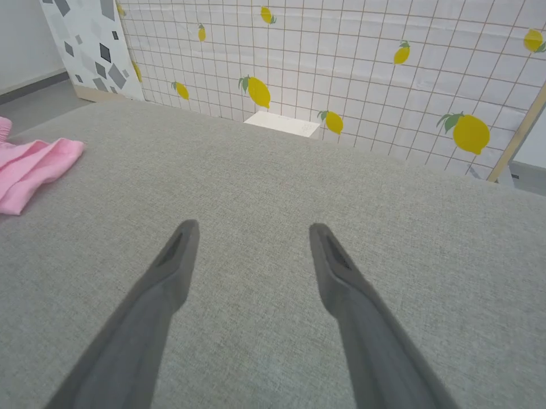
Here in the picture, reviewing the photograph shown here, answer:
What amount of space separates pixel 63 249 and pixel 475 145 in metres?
0.785

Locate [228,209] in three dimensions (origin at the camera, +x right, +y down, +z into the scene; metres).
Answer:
(-0.037, 0.004, 0.232)

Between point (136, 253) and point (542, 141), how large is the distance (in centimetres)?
95.9

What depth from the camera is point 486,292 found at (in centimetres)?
18.4

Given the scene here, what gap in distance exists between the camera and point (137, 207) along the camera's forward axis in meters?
0.234

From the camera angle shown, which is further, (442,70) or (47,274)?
(442,70)

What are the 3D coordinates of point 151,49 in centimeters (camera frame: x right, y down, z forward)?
(-42.2, -54.0, 92.1)

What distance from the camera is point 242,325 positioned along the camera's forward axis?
161 mm

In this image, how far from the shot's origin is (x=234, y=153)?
0.301 meters

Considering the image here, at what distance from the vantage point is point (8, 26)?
1207 mm

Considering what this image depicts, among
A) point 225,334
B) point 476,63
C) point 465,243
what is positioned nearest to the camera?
point 225,334

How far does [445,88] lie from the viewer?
0.627m

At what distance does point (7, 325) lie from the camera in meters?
0.156

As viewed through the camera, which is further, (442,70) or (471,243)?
(442,70)

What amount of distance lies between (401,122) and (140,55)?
2.930ft

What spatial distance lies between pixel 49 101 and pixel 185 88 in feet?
2.972

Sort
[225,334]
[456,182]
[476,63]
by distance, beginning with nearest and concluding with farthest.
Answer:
1. [225,334]
2. [456,182]
3. [476,63]

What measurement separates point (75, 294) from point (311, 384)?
0.156m

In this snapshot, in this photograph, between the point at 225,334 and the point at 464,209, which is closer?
the point at 225,334

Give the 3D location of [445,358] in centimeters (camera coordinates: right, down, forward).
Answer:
(9.0, 8.1, 15.4)

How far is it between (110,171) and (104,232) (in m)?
0.090

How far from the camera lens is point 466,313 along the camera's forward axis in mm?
173

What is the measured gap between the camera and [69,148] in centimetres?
27.9
